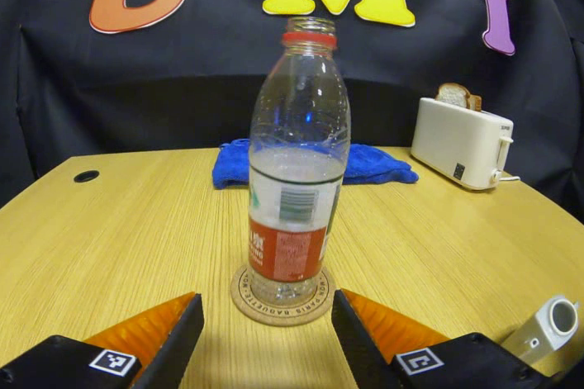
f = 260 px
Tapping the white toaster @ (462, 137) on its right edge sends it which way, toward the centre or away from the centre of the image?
toward the centre
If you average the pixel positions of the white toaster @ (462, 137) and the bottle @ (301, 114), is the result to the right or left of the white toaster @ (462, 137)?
left
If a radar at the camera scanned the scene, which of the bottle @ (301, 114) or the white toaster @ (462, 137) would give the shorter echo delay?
the bottle
